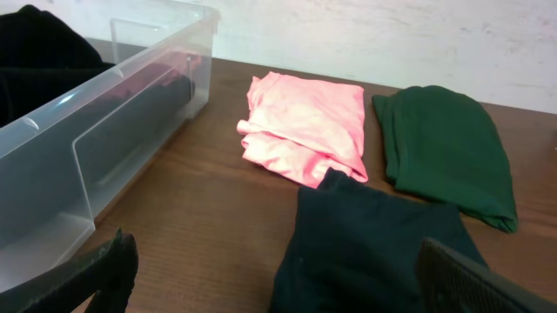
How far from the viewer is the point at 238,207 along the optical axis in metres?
0.30

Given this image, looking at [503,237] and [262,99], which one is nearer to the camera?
[503,237]

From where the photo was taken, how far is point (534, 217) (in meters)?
0.33

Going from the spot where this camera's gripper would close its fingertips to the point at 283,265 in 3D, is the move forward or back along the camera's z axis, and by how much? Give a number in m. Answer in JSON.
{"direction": "forward", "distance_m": 0.146}

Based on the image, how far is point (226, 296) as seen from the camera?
0.746ft

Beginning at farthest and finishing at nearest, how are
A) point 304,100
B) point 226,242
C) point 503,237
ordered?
point 304,100 → point 503,237 → point 226,242

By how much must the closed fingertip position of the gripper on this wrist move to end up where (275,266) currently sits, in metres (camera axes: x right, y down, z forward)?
(0.000, 0.065, 0.157)

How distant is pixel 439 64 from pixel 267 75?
343 mm

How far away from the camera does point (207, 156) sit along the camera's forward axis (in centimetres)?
35.6

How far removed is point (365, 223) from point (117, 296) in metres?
0.23

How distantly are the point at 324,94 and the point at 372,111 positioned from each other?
0.09m

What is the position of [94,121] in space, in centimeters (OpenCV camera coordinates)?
(-14.1, -2.6, 21.8)

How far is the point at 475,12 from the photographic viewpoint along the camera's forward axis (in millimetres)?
495

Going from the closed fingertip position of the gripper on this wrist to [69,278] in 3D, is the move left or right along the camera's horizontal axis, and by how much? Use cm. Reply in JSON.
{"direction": "left", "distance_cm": 4.8}

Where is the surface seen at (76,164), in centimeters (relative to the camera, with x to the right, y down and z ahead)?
(-15.3, 0.7, 21.5)

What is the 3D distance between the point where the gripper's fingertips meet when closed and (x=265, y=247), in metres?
0.18

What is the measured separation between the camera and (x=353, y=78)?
1.959 ft

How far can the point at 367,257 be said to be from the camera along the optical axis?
0.23 m

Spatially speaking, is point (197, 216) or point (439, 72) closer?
point (197, 216)

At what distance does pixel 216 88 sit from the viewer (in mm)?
497

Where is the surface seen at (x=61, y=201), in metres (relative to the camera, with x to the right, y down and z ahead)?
(-0.163, 0.035, 0.212)

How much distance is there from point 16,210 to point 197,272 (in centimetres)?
13.3

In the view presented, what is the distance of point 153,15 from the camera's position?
57.4cm

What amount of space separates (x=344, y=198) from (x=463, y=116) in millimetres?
254

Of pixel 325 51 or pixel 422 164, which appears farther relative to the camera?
pixel 325 51

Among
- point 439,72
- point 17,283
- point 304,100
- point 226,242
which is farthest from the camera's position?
point 439,72

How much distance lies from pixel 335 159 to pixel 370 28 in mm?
334
